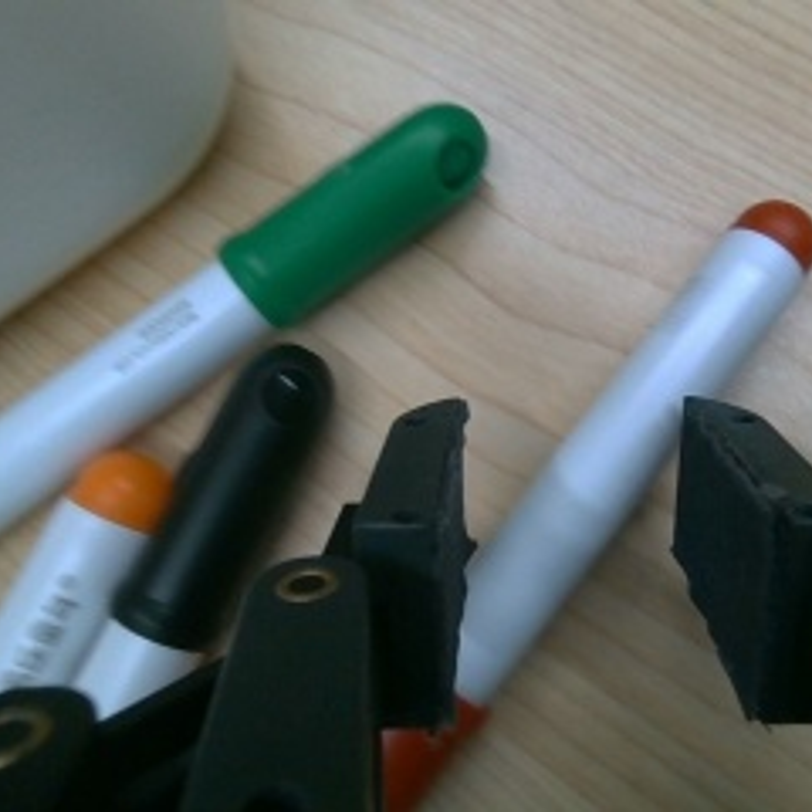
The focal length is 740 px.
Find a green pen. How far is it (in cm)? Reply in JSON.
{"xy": [384, 194], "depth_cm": 11.5}
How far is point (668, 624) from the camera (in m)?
0.113
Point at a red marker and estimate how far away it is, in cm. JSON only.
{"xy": [583, 499], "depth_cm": 11.0}
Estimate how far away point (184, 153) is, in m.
0.119
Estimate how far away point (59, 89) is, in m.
0.095
